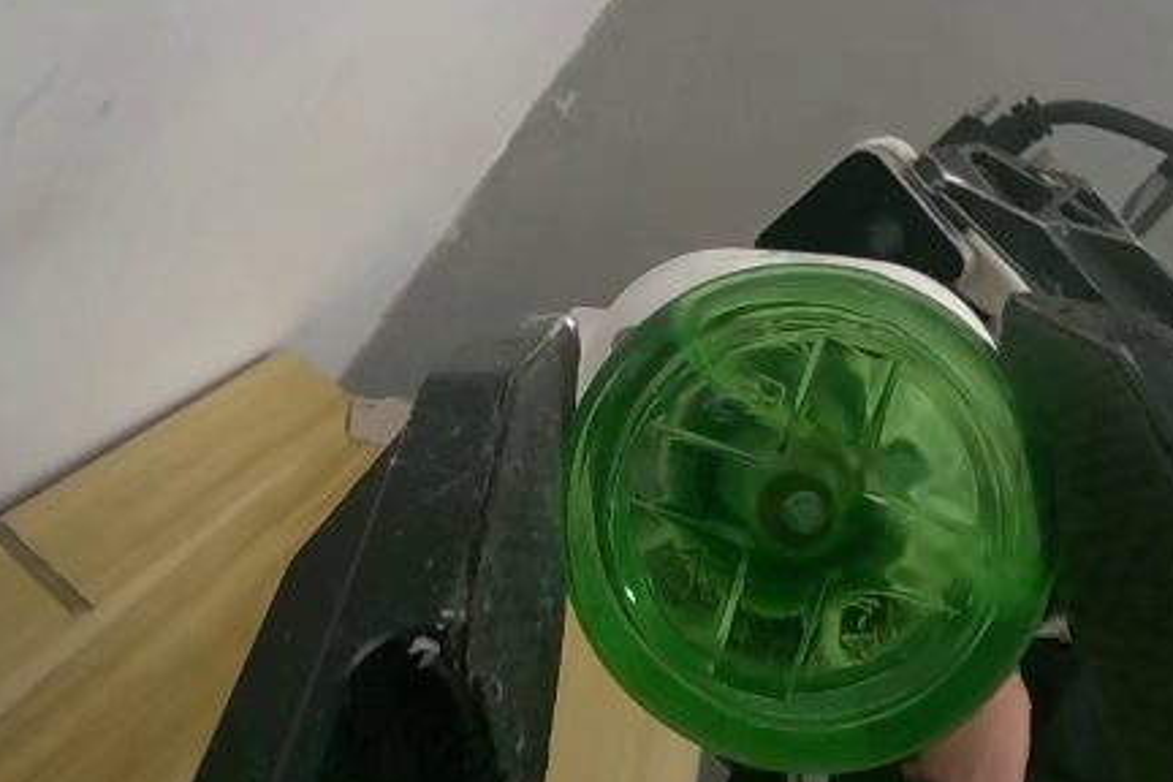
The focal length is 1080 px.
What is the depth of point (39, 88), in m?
0.234
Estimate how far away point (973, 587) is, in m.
0.099
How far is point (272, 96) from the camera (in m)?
0.339
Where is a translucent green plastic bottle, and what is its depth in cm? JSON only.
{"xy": [810, 557], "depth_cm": 10.1}
